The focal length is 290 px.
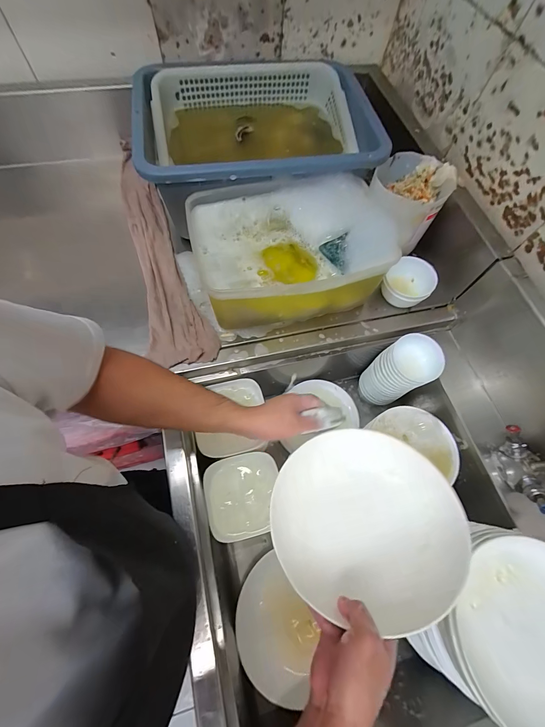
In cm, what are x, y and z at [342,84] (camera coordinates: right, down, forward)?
(16.8, -67.0, 70.6)

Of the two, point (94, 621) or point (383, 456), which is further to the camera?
point (383, 456)

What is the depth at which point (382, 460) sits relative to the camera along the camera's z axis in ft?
1.559

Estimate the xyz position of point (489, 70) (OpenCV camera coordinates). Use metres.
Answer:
(0.415, -0.560, 0.561)

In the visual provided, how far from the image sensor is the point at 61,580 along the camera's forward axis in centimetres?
17.6

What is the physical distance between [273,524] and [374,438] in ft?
0.693

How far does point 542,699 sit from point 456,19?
3.799 ft

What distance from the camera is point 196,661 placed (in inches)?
15.95

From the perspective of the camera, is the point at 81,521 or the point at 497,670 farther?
the point at 497,670

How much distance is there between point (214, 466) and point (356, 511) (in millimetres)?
280

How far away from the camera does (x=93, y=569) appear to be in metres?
0.200

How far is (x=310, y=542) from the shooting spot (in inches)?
16.14

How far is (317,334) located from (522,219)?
43.5cm

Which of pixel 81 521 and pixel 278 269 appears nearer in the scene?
pixel 81 521

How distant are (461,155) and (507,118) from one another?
107mm

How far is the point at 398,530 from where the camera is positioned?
411 mm

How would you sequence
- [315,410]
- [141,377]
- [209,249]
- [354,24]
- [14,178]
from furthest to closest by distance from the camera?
[14,178] → [354,24] → [209,249] → [315,410] → [141,377]

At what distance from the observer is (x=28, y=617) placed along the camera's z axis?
155mm

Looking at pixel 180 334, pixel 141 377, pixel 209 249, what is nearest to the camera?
pixel 141 377

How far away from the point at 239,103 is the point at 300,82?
0.518ft

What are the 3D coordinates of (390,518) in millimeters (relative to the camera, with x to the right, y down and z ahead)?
(171, 224, 425)

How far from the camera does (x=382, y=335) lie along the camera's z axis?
655mm

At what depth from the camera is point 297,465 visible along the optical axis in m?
0.480
